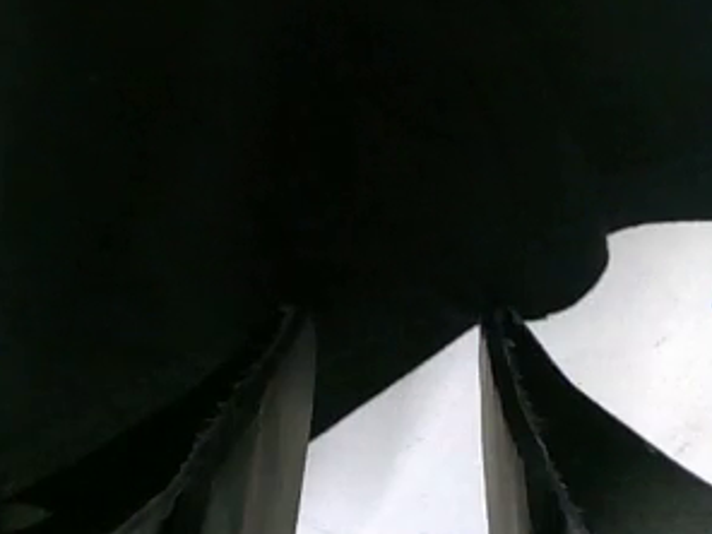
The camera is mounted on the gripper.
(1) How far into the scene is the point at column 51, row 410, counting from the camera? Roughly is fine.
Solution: 0.17 meters
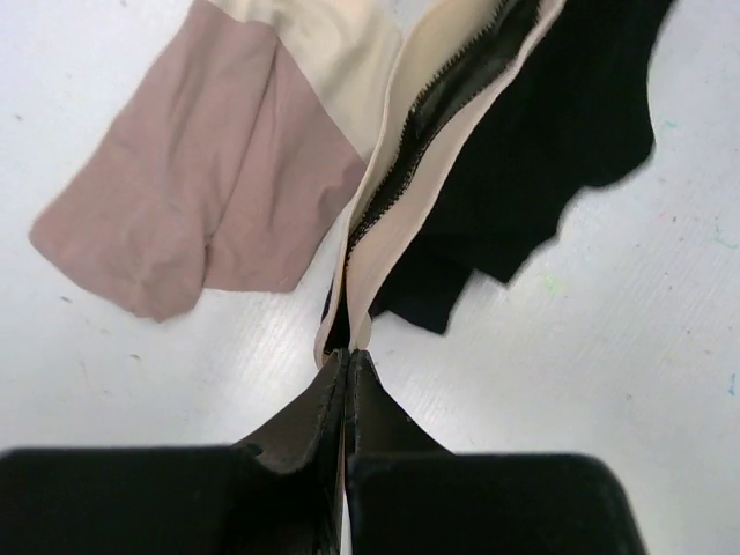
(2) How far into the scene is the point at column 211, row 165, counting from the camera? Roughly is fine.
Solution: 0.31 meters
